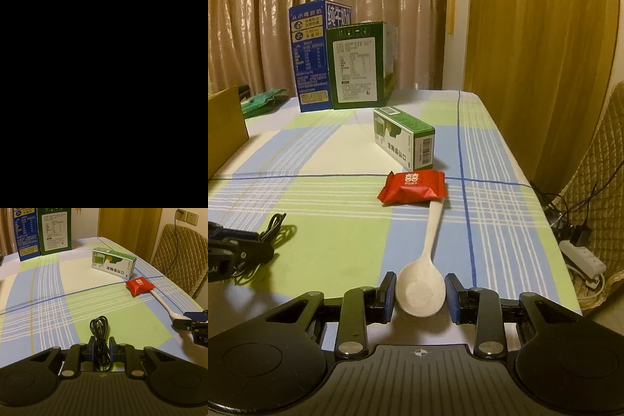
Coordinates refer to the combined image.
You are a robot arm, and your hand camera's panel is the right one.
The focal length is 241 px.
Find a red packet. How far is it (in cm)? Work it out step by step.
Location: (413, 191)
Edge pixels: (381, 190), (444, 184)
Size in the image = sqrt((444 - 381)**2 + (190 - 184)**2) = 63 px
Physical size ~ 6.9 cm
Distance from the camera = focal length * physical size / size in the image = 241 * 6.9 / 63 = 26.4 cm
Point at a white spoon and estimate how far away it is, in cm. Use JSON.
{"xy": [421, 293], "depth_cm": 15.0}
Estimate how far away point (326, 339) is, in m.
0.132
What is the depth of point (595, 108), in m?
0.592
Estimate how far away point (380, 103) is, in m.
0.487
